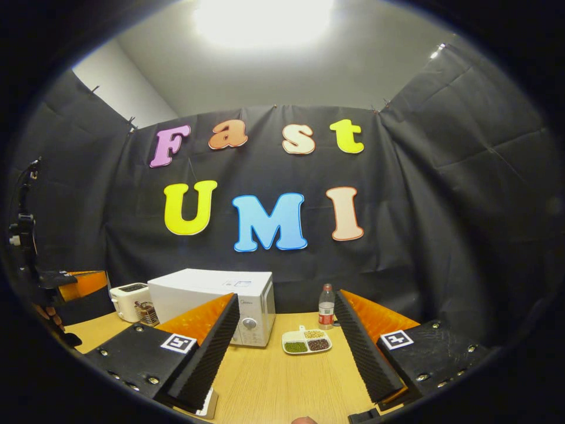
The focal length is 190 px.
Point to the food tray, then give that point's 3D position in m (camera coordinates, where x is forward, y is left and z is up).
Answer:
[306,341], at (0.472, -0.078, -0.475)

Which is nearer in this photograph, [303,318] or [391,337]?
[391,337]

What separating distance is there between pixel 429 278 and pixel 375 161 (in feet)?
2.430

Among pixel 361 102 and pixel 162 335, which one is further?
pixel 361 102

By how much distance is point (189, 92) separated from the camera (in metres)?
1.831

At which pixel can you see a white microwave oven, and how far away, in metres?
(210, 294), 0.475 metres

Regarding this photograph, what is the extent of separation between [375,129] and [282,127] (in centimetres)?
57.6

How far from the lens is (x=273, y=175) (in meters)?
0.941

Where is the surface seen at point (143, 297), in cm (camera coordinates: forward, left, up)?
(52.6, 55.5, -37.8)

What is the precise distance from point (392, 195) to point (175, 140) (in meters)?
1.330

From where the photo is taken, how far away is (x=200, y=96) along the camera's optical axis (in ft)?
6.492

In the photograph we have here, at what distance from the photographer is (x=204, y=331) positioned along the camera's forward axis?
83 millimetres

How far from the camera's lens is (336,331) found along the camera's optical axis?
1.724ft

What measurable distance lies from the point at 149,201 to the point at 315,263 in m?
0.992

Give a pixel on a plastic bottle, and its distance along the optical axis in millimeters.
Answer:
[326, 306], 581 millimeters

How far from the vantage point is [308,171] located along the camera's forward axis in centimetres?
94.4

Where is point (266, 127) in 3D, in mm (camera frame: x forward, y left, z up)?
(1016, 96, 568)

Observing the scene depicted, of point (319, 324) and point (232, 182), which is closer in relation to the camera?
point (319, 324)

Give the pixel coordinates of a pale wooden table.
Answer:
[282, 383]

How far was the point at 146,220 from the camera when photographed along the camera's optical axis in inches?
34.41

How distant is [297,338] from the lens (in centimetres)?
49.9
